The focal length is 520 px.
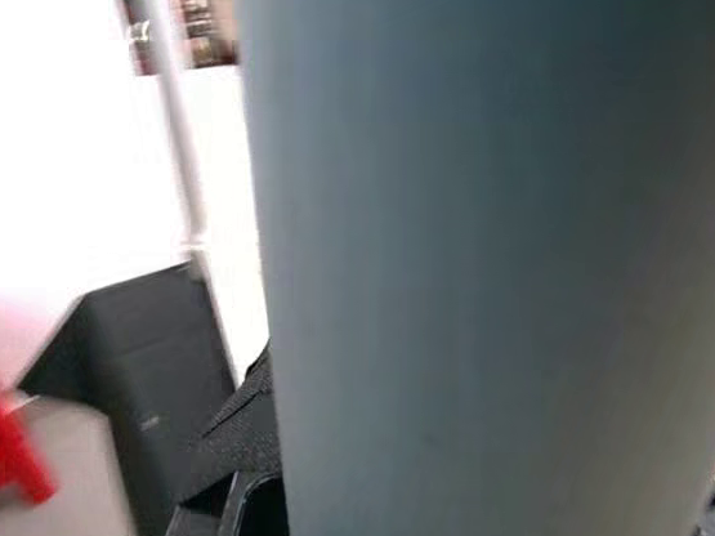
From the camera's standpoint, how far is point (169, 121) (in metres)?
0.545

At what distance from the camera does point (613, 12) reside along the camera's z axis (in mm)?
35

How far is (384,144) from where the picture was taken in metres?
0.042

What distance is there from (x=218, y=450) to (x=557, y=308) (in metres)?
0.047

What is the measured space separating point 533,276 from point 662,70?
0.018 m

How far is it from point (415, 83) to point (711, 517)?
64mm

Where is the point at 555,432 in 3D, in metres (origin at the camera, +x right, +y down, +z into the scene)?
(0.019, 0.016, 0.049)

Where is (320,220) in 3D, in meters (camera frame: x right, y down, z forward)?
(-0.003, -0.004, 0.048)

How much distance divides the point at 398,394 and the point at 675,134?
0.032 metres

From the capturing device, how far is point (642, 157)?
0.038m

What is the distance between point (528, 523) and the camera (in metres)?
0.054

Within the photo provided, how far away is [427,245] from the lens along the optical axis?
0.044 metres

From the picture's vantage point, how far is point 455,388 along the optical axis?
0.049 m

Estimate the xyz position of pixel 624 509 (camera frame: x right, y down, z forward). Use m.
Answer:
(0.028, 0.026, 0.054)

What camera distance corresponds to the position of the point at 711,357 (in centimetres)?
4.7

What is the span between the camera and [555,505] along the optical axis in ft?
0.174

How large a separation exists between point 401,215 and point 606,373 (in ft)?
0.076
